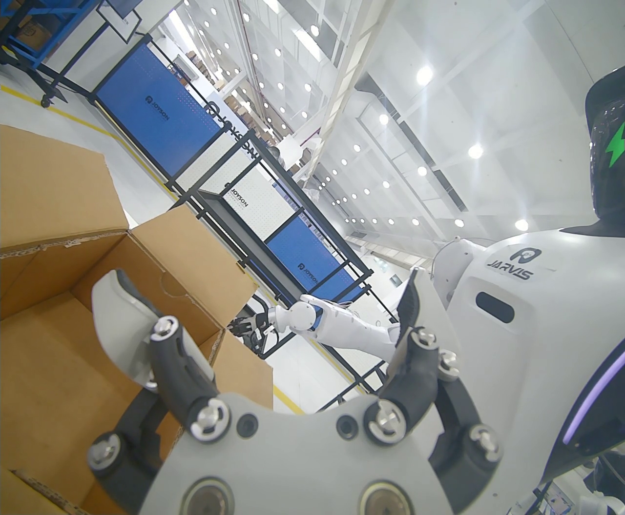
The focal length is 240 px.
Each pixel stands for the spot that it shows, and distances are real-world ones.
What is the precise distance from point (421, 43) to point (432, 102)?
1.035 metres

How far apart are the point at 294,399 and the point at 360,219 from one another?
19.444ft

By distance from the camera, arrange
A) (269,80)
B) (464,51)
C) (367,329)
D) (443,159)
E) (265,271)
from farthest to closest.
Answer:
1. (269,80)
2. (443,159)
3. (464,51)
4. (265,271)
5. (367,329)

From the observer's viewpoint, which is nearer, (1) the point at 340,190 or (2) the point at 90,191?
(2) the point at 90,191

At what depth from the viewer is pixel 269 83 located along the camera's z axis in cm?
594.8

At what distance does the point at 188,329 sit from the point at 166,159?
3.173m

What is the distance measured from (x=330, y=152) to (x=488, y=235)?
14.931ft

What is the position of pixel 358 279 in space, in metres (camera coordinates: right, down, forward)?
(0.272, 0.082, 1.063)

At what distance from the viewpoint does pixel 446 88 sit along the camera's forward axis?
4068 mm

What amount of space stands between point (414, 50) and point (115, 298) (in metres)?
5.870

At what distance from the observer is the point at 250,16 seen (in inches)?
187.95

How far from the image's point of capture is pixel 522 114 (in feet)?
11.844

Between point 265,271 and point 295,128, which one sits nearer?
point 265,271

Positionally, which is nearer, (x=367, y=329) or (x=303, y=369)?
(x=367, y=329)

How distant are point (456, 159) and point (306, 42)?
4.026m

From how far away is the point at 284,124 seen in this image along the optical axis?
6327 millimetres

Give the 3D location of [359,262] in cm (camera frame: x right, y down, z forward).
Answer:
(27.7, 0.4, 106.3)

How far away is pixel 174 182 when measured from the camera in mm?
2934

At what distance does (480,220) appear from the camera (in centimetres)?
532.2

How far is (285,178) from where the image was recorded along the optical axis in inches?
37.91

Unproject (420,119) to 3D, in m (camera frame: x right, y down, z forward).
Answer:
(2.608, -3.049, 4.865)

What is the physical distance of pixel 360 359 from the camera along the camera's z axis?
3.431 meters

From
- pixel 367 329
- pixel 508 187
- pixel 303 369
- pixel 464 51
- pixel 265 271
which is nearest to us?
pixel 367 329
